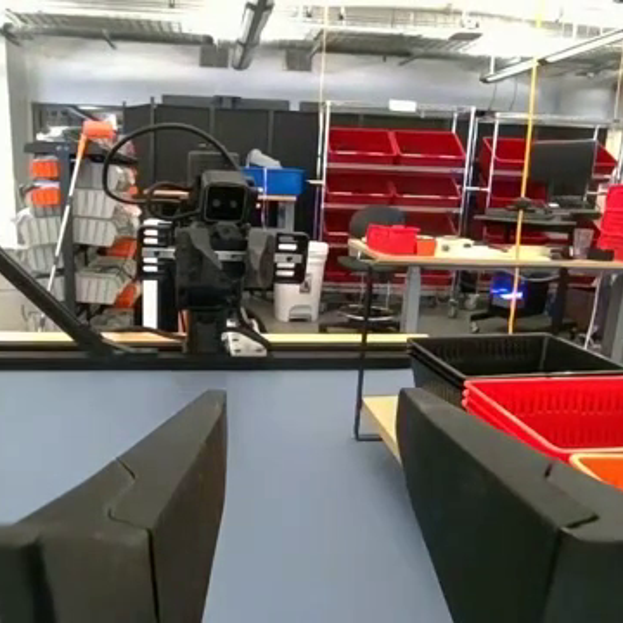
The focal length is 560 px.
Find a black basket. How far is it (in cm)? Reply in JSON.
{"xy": [499, 360], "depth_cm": 53.1}
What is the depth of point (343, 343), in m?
0.817
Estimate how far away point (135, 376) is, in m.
0.714
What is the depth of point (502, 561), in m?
0.069
